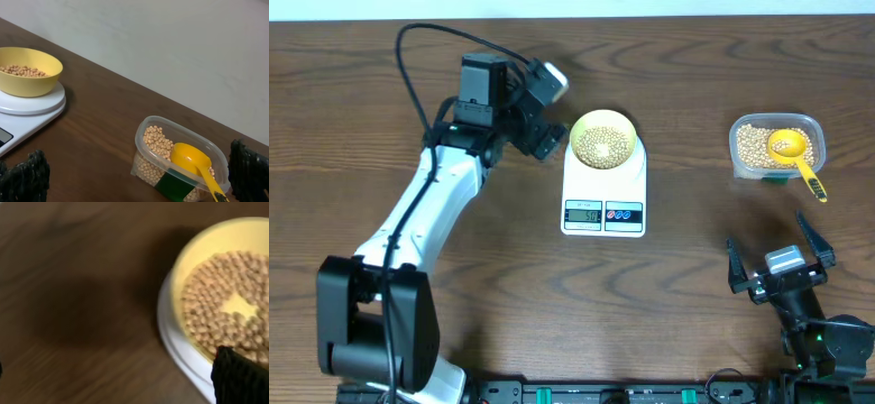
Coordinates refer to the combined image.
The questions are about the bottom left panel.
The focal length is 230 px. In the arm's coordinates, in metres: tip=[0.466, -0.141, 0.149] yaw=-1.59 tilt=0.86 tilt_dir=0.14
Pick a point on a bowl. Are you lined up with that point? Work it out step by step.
Bowl: pixel (246, 226)
Where the gripper would land if lowered vertically: (133, 371)
Gap right in the image ≈ 0.101 m
Gap up in the image ≈ 0.106 m
Image right, in the arm's axes = (cos(yaw), sin(yaw)) = (cos(-1.59), sin(-1.59)) = (-0.019, -1.000)
Image up, in the arm's axes = (-sin(yaw), cos(yaw)) = (1.000, -0.019)
Move = gap right · image right + gap up · image up = 0.101 · (-0.019, -1.000) + 0.106 · (1.000, -0.019) = (0.104, -0.103) m
New position = tip + move = (0.466, -0.141) + (0.104, -0.103) = (0.570, -0.244) m
Length of the move = √(0.104² + (-0.103)²) = 0.146 m
Lined up (within 0.02 m)? 0.146 ≥ 0.02, so no
